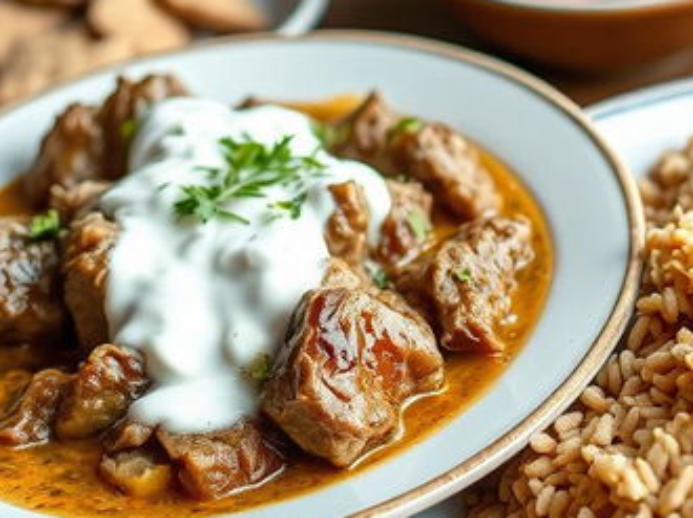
the chopped parsley garnish seen at (x=250, y=181) to the meat chunk seen at (x=349, y=372) dist: 7.9 centimetres.
3D distance between the spot at (x=624, y=353) and the spot at (x=175, y=386): 12.0 centimetres.
the chopped parsley garnish seen at (x=250, y=181) camera depth: 65.9 centimetres.
the meat chunk seen at (x=349, y=372) depth from viewpoint: 60.6 centimetres.
